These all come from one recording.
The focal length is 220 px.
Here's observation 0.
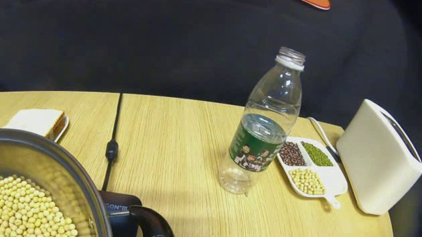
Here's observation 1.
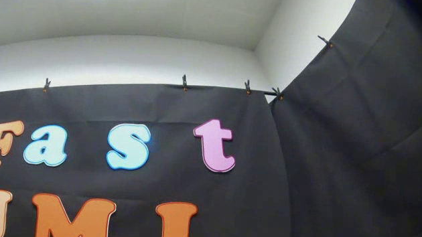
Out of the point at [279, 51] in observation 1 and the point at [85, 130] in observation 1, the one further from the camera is the point at [279, 51] in observation 1.
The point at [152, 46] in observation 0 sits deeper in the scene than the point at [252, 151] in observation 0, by twenty-two centimetres.
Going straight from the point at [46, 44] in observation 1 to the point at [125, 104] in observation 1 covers one hundred eighty-four centimetres.
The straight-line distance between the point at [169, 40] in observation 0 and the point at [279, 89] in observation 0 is thirty-six centimetres.
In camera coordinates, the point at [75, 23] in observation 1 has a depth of one hundred seventy-nine centimetres.
